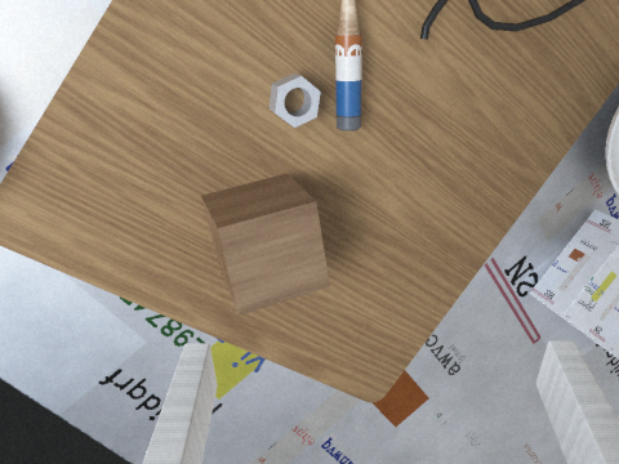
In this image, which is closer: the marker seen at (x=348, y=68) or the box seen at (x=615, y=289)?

The marker

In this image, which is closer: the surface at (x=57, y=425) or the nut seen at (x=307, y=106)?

The nut seen at (x=307, y=106)

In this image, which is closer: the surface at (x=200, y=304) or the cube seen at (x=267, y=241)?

The cube seen at (x=267, y=241)

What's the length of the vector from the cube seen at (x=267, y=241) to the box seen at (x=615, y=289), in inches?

11.8 in

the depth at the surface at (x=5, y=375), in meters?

0.341 m

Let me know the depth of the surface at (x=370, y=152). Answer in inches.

14.3 in

